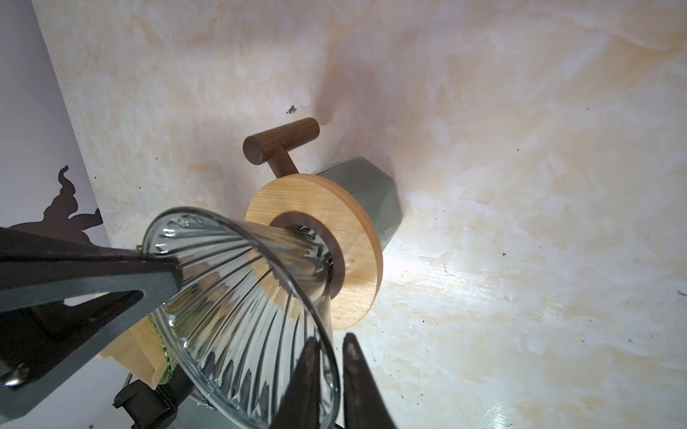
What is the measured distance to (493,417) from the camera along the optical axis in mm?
264

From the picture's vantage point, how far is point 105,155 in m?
0.442

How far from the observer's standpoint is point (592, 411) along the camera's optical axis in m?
0.223

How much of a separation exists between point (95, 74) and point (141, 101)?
122 millimetres

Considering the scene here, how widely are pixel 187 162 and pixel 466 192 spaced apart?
356 mm

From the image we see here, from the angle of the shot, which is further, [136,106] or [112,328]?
[136,106]

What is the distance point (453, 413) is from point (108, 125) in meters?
0.639

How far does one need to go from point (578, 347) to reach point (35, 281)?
0.333m

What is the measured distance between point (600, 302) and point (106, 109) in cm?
65.7

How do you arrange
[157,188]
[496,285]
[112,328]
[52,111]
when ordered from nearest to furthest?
[112,328]
[496,285]
[157,188]
[52,111]

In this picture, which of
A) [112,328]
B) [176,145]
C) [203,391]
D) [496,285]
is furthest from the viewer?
[176,145]

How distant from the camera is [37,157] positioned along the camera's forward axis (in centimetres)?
47.1

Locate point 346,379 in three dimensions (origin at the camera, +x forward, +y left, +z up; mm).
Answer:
(73, -1, -44)

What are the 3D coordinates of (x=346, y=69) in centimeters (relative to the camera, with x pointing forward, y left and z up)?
(21.7, -0.2, 12.0)

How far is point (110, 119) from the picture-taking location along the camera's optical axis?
399mm

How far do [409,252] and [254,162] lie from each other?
161 mm

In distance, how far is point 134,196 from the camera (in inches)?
17.31

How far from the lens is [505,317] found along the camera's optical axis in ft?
0.748

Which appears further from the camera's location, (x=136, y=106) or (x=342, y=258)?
(x=136, y=106)

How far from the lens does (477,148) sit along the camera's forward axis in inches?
7.71

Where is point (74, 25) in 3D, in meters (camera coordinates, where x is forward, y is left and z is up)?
(0.364, 0.426, 0.280)

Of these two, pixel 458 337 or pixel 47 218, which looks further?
pixel 47 218

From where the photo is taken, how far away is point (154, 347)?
0.191 m
